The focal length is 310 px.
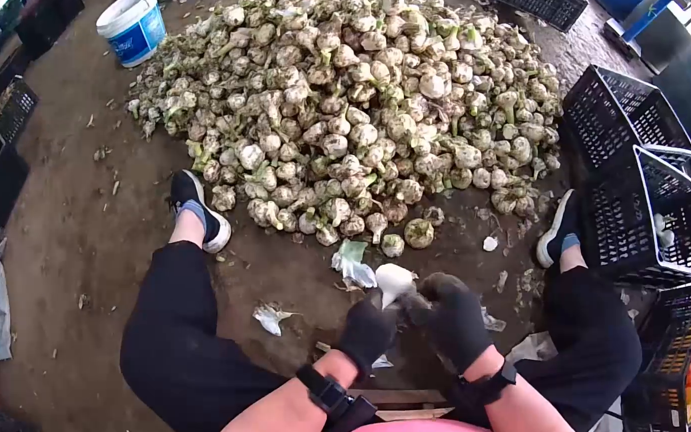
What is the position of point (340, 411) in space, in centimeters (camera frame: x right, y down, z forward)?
(-1.4, 23.0, 31.5)

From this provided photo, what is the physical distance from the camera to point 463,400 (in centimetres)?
32.8

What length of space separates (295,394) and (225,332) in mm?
399

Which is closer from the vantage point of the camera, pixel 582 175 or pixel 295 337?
pixel 295 337

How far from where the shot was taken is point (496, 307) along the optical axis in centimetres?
64.4

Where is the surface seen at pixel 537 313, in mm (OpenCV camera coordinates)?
(484, 242, 647)

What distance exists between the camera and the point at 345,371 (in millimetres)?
323

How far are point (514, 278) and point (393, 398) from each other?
417mm

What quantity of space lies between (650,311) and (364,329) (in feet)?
2.99

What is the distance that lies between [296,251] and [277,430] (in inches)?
17.42

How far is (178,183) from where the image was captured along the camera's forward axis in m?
0.72

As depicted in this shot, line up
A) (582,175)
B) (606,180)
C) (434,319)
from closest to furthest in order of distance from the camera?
(434,319), (606,180), (582,175)

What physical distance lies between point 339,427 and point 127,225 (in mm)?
757

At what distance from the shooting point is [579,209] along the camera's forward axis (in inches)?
26.92

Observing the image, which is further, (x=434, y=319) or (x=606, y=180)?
(x=606, y=180)

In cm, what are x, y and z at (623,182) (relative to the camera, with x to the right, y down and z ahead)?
(66.7, -10.7, 52.7)

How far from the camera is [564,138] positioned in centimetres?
77.0

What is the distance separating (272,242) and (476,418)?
1.771ft

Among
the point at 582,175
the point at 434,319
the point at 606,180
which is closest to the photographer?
the point at 434,319

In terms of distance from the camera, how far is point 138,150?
0.75 m

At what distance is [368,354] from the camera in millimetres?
331

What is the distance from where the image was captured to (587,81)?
631 mm
